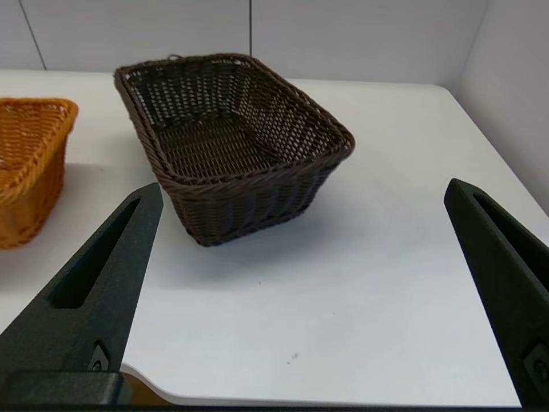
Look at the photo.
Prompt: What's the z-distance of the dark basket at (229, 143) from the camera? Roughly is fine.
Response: 60cm

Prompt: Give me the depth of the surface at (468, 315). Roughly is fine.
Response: 40cm

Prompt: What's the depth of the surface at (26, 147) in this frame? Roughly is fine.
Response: 51cm

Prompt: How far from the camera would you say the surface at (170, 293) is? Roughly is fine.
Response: 39cm

